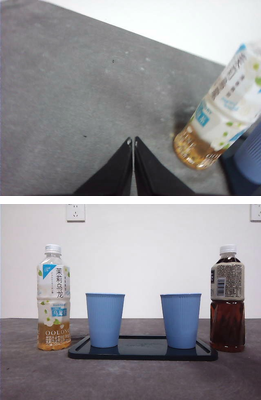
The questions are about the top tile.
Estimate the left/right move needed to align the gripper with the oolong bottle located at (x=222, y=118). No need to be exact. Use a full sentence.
With respect to the gripper tips, the lateral displacement of the oolong bottle located at (x=222, y=118) is 10 centimeters right.

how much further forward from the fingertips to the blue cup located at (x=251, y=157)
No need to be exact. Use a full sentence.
The blue cup located at (x=251, y=157) lies ahead of the gripper tips, along the gripper axis, by 12 centimeters.

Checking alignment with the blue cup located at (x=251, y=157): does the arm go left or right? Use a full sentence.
Relative to the end effector, the blue cup located at (x=251, y=157) falls on the right.

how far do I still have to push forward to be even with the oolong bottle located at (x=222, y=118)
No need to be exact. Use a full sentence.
The axial distance from the jaws to the oolong bottle located at (x=222, y=118) is 9 centimeters.

